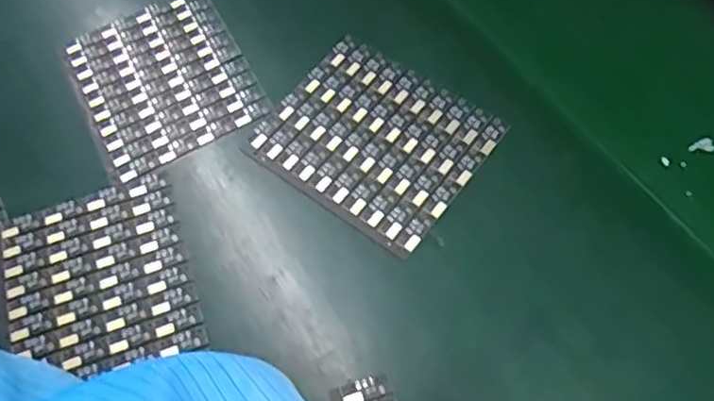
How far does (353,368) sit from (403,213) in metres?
0.072

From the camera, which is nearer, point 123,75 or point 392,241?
point 392,241

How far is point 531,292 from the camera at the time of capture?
27.0 centimetres

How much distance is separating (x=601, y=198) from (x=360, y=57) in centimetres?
14.1

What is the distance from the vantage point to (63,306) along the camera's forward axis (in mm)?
291

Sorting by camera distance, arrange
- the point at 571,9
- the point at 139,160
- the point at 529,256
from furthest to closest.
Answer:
1. the point at 571,9
2. the point at 139,160
3. the point at 529,256

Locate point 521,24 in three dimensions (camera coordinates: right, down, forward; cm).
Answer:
(10.2, -10.9, 39.8)

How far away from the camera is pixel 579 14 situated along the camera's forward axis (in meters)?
0.421

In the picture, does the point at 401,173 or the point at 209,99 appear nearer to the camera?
the point at 401,173

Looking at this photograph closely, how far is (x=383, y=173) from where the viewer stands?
0.994 ft

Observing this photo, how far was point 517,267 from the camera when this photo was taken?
27.5cm

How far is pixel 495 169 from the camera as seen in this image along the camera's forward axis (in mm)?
299

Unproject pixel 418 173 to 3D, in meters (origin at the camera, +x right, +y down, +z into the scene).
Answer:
(0.029, -0.013, 0.301)

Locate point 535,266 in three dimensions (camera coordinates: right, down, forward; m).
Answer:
(0.077, 0.028, 0.274)

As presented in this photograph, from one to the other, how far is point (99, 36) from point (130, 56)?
0.086 feet

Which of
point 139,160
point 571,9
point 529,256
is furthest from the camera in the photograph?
point 571,9

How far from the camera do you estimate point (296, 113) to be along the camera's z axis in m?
0.324

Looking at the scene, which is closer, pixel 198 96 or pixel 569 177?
pixel 569 177

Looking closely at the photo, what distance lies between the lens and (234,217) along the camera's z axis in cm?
29.8

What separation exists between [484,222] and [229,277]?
0.380 ft

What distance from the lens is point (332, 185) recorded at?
30.2 centimetres

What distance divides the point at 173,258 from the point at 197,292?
0.021 m

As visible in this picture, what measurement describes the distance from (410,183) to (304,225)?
0.052 meters
